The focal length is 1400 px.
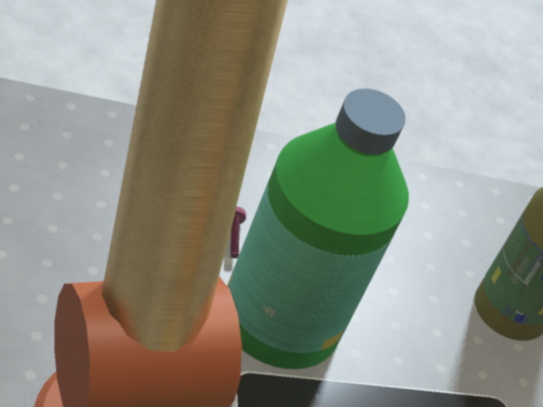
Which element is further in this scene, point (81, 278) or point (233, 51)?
point (81, 278)

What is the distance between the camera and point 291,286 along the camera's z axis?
685mm

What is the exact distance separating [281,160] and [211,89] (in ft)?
0.58

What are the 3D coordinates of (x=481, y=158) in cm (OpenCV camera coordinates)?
(31.5, -6.7, 209.5)

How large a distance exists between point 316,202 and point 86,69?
1.39m

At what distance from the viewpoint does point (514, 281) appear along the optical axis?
763mm

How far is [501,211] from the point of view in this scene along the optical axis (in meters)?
0.86

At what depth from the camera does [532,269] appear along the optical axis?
2.461 feet

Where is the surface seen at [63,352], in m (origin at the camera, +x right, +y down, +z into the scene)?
(-0.090, 0.064, 0.601)

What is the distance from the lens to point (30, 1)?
2058mm

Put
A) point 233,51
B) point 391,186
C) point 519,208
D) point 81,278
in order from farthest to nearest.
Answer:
1. point 519,208
2. point 81,278
3. point 391,186
4. point 233,51

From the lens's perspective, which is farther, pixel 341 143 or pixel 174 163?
pixel 341 143

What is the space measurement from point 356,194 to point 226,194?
0.422 ft

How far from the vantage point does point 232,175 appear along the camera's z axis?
1.733 feet

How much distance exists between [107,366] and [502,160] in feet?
5.25

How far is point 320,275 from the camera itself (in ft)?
2.22

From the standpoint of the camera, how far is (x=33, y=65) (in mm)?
1968
